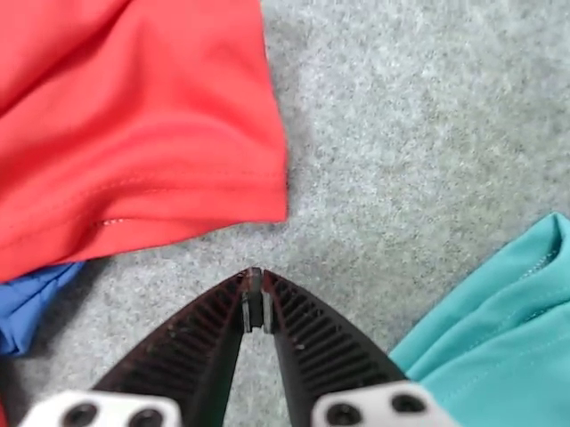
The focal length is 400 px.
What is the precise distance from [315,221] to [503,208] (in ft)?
0.225

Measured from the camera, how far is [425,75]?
14.9 cm

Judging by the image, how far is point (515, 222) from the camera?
149 mm

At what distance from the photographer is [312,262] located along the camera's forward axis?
5.82 inches

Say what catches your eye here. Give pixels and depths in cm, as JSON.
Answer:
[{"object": "red shirt", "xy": [126, 124], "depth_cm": 12.7}, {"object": "blue garment", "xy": [31, 298], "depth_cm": 13.1}]

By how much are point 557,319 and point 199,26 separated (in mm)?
150

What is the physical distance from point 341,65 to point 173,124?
0.066m

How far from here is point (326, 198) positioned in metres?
0.148

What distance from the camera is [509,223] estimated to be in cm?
14.9

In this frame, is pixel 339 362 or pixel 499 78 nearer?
pixel 339 362

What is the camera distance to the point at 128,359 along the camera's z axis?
0.288 feet

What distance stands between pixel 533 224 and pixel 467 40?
0.072 meters

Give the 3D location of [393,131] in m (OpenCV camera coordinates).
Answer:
(0.043, -0.029, 0.149)

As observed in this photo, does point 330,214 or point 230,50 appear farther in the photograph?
point 330,214

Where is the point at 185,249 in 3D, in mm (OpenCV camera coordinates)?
(-33, 15, 148)

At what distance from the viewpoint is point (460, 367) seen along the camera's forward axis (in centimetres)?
13.9

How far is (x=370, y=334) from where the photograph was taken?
14.8 cm
